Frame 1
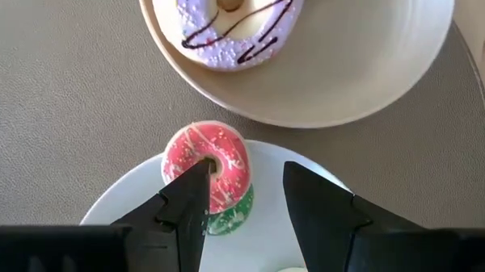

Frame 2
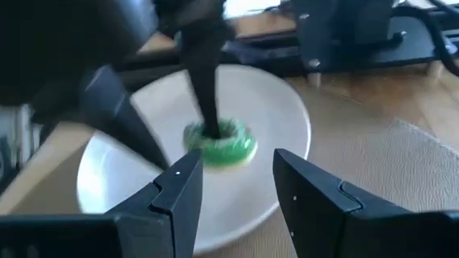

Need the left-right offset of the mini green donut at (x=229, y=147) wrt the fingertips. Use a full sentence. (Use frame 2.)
To line the gripper up with the mini green donut at (x=229, y=147), it needs to move 0.004 metres left.
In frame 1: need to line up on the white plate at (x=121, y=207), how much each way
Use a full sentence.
The end effector points straight at the white plate at (x=121, y=207) after shifting 0.074 metres left and 0.042 metres down.
